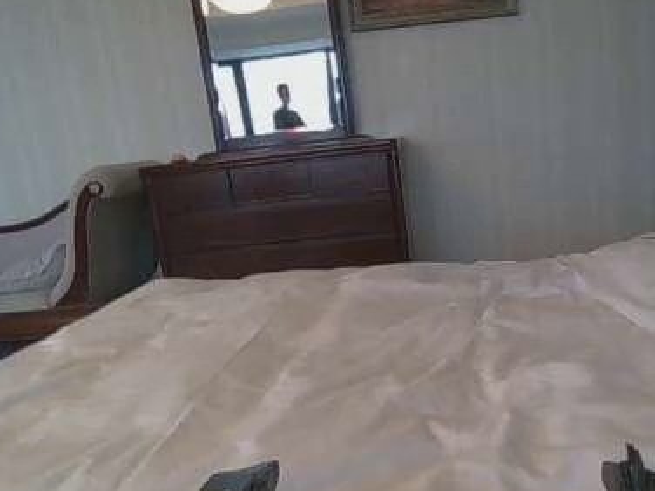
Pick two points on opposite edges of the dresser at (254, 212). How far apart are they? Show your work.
Actual size ≈ 114.5 cm
Edges: (153, 223), (403, 197)
Size in the image = sqrt((403 - 153)^2 + (223 - 197)^2) = 251 px
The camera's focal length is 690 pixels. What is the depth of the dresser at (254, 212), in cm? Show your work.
Depth = focal length * actual size / size in the image = 690 * 114.5 / 251 = 314.8 cm
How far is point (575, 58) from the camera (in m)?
3.284
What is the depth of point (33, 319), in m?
1.707
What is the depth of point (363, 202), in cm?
303.4
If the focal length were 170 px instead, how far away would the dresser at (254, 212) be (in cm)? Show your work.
Depth = focal length * actual size / size in the image = 170 * 114.5 / 251 = 77.5 cm
